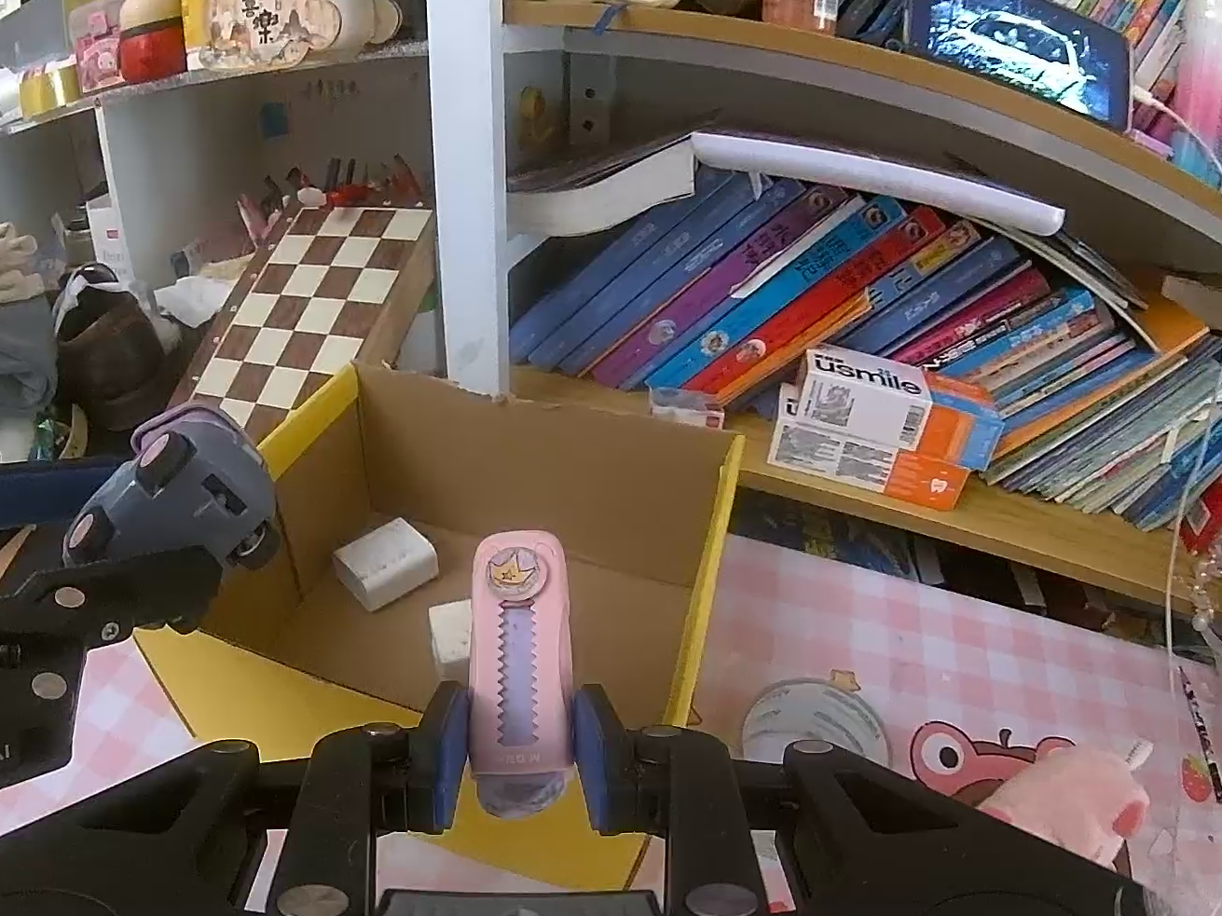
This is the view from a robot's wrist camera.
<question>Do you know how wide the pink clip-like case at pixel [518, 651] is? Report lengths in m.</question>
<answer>0.022 m</answer>
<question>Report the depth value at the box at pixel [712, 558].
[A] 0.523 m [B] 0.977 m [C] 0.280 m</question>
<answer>C</answer>
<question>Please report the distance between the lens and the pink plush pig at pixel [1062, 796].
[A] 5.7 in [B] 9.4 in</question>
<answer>B</answer>
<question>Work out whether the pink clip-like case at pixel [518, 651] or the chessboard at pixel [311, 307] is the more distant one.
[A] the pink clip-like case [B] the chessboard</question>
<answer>B</answer>
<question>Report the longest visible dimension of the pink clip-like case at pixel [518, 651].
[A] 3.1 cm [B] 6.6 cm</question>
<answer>B</answer>
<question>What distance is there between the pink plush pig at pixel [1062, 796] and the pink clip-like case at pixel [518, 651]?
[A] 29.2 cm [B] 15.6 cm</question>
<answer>A</answer>
